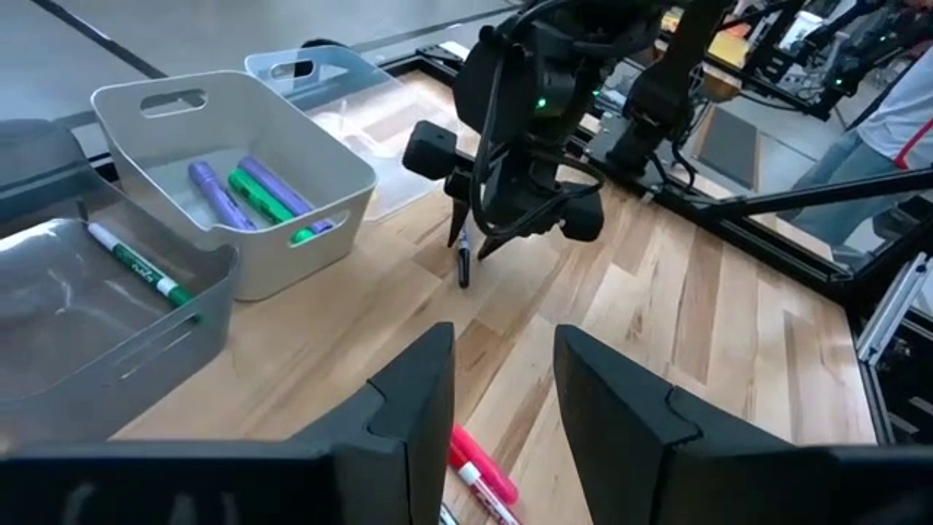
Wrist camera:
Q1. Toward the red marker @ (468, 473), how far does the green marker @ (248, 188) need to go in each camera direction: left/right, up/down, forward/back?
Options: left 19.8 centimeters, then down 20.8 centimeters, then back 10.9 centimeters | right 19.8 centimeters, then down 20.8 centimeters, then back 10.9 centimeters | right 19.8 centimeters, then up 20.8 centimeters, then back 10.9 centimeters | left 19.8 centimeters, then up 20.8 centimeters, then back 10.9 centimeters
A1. right 19.8 centimeters, then down 20.8 centimeters, then back 10.9 centimeters

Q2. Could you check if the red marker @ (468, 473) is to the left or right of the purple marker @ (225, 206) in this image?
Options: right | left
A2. right

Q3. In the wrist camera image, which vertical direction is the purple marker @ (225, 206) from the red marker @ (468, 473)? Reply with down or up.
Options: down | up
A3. up

